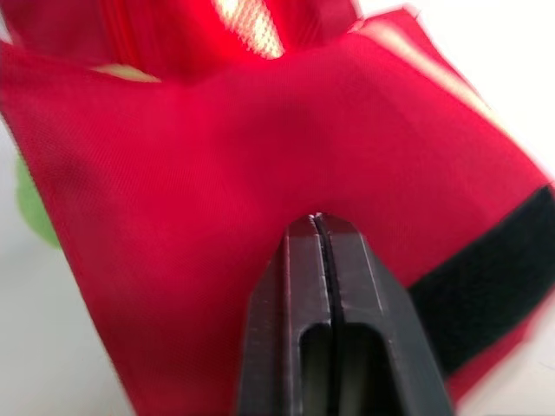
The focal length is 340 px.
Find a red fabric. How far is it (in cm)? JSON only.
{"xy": [172, 184], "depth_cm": 10.3}
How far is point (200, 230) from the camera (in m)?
0.096
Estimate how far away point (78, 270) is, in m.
0.089
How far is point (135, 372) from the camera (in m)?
0.077
